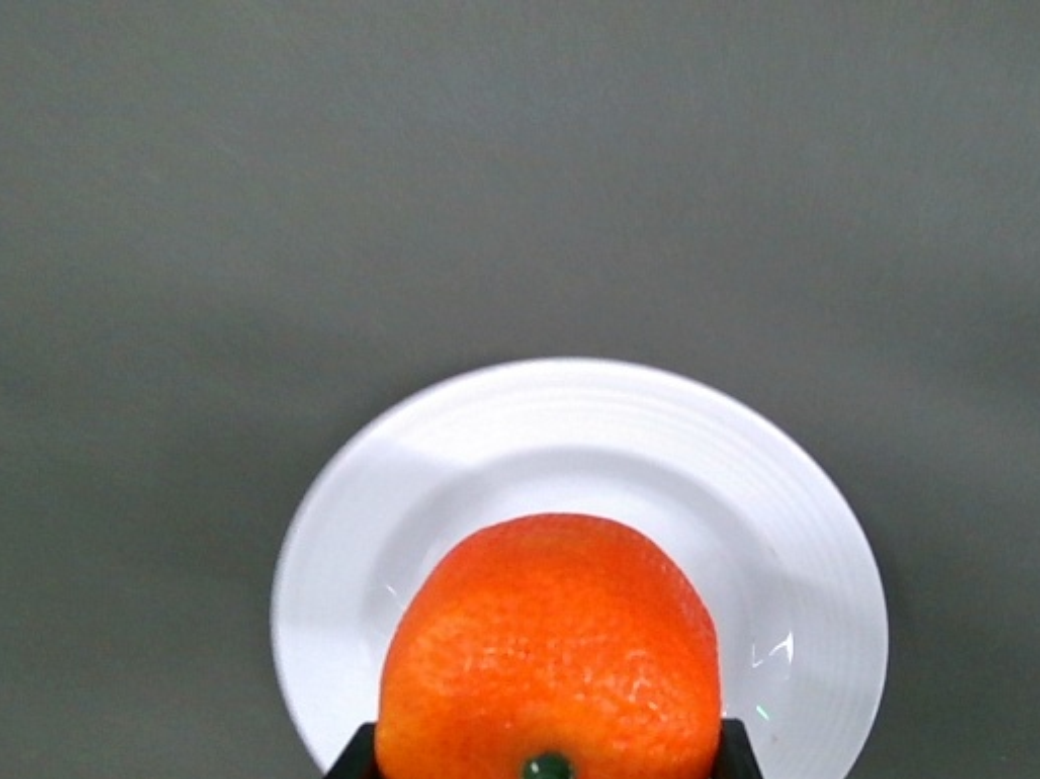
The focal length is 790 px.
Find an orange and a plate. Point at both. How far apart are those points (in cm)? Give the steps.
Orange: pixel (549, 717), depth ~ 12.3 cm
Plate: pixel (640, 446), depth ~ 26.4 cm
Gap in the image plane ~ 5.5 cm
Depth gap = 26.4 - 12.3 = 14.1 cm
Total distance = sqrt(gap in the image plane**2 + depth gap**2) = sqrt(5.5**2 + 14.1**2) = 15.1 cm
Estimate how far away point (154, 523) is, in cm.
30.7
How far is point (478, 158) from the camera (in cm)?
25.9
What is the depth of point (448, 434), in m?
0.259
